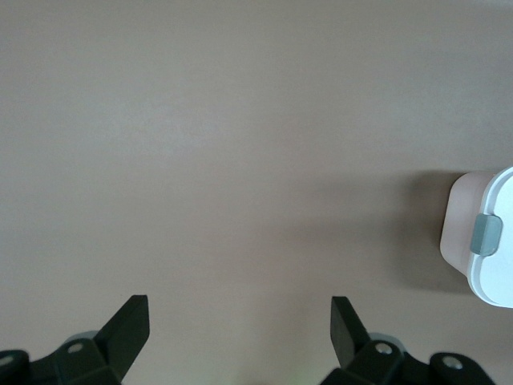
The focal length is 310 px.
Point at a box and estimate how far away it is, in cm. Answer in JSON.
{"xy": [481, 236], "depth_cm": 49.0}
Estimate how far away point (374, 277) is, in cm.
65.9
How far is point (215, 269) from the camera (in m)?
0.66
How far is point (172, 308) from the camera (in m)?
0.67
